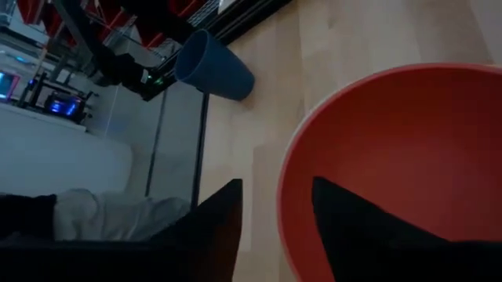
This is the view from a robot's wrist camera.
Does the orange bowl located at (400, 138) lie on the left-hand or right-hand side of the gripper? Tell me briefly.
Horizontally, the orange bowl located at (400, 138) is offset from the gripper to the right.

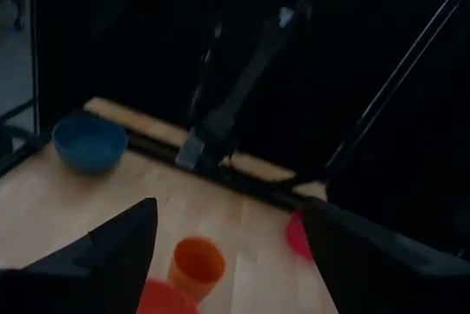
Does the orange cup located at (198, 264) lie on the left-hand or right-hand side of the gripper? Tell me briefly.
Horizontally, the orange cup located at (198, 264) is offset from the gripper to the left.

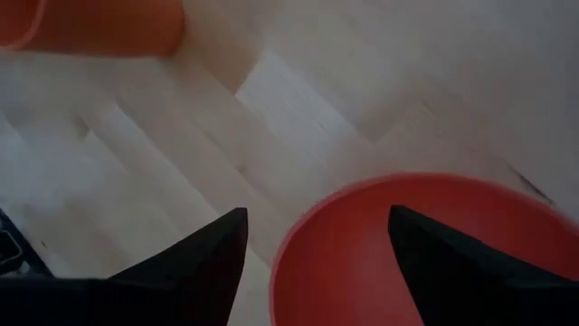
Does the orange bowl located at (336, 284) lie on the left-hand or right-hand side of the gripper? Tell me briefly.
Horizontally, the orange bowl located at (336, 284) is offset from the gripper to the right.

